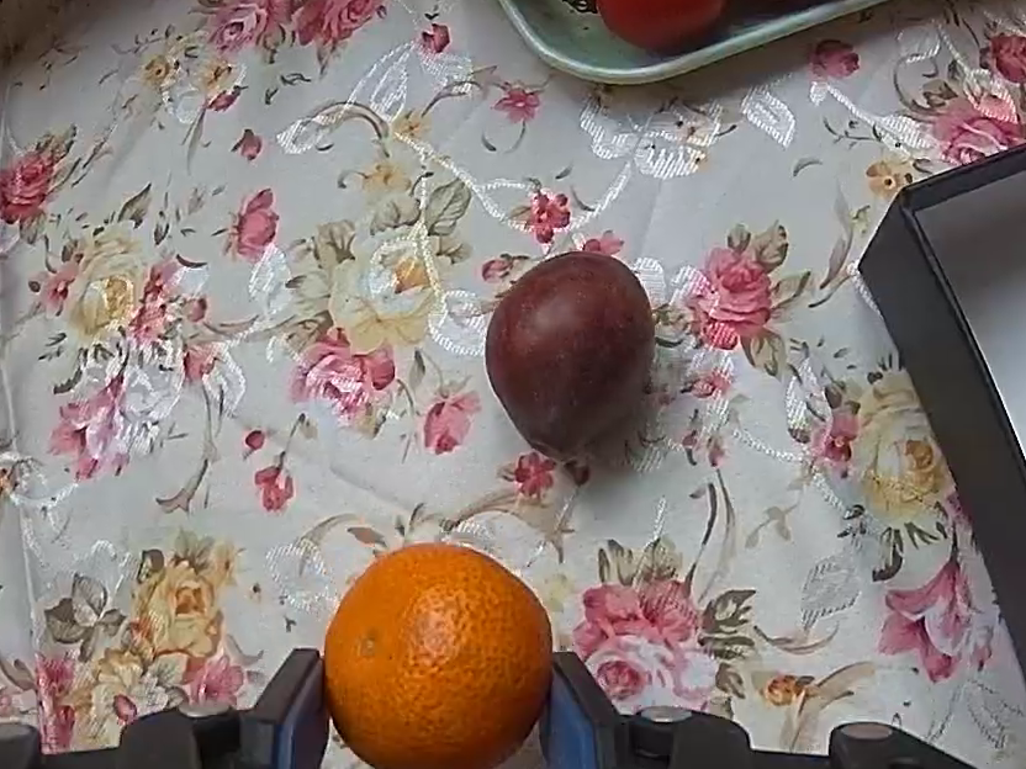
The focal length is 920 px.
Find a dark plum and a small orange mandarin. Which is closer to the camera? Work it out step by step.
Dark plum: at (567, 353), depth ~ 17.0 cm
Small orange mandarin: at (437, 675), depth ~ 12.1 cm
Depths: 12.1 < 17.0
Answer: small orange mandarin
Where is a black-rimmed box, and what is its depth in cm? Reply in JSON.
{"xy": [982, 429], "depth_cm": 14.9}
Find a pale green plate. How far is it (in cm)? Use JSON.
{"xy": [574, 22], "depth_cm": 21.2}
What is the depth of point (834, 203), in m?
0.194
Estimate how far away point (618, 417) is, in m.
0.178
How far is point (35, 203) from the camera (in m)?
0.240
